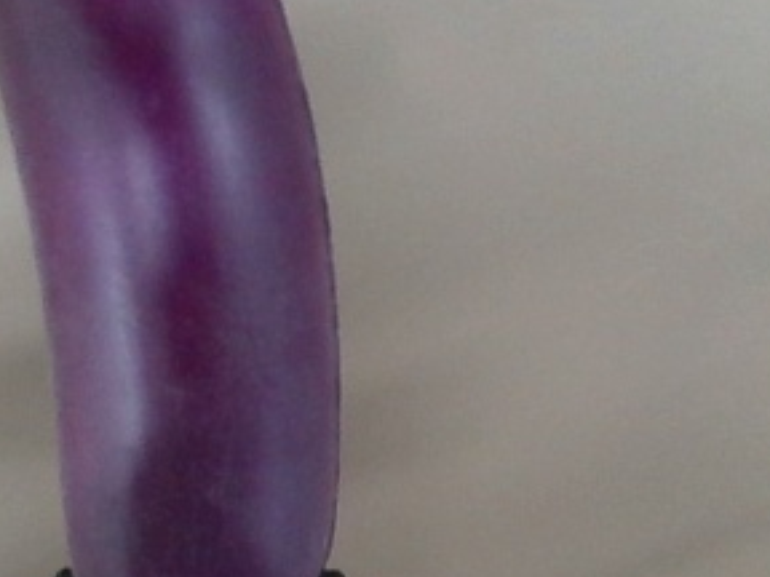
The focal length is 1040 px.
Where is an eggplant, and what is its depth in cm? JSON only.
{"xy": [143, 54], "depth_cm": 12.1}
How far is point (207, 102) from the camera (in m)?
0.123
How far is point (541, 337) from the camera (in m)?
0.272
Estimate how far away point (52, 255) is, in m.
0.138
